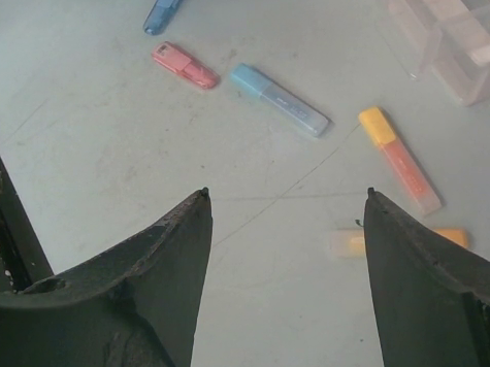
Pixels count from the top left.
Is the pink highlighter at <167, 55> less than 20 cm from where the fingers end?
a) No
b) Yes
a
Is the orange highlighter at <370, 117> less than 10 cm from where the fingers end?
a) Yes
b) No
b
